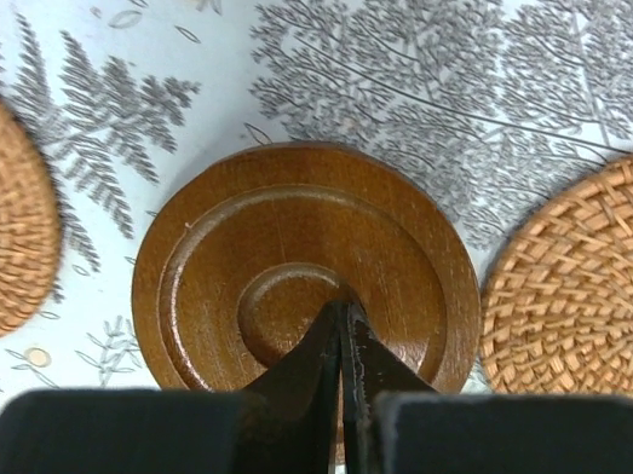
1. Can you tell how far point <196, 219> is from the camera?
143 millimeters
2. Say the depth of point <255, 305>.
149 millimeters
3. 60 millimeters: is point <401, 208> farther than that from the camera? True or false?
True
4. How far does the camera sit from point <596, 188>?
130 millimeters
